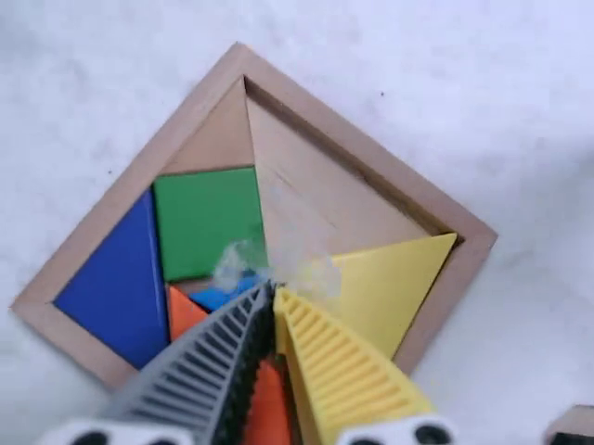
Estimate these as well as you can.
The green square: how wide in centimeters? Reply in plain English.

Just about 3.4 centimetres.

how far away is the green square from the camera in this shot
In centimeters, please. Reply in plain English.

About 14.0 centimetres from the camera.

